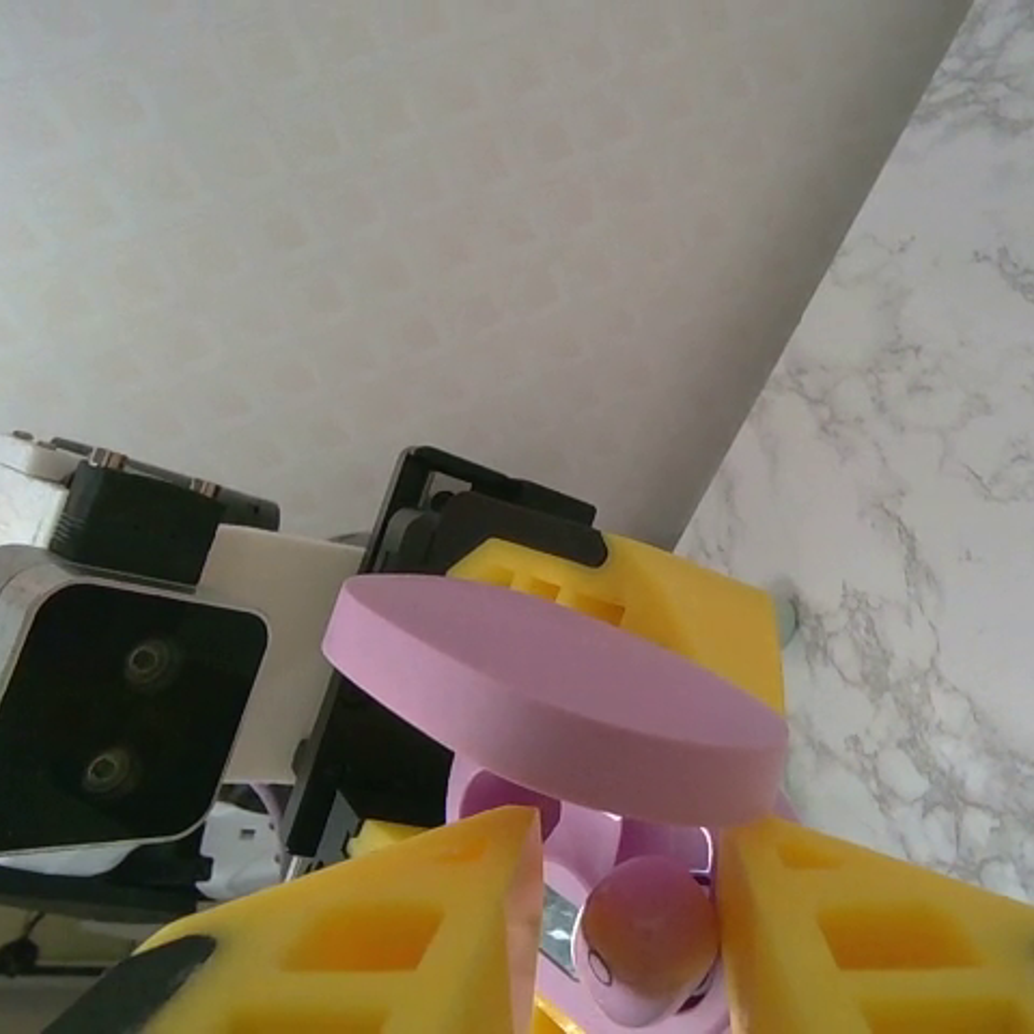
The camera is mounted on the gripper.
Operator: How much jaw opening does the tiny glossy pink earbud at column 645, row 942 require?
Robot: Approximately 0.018m.
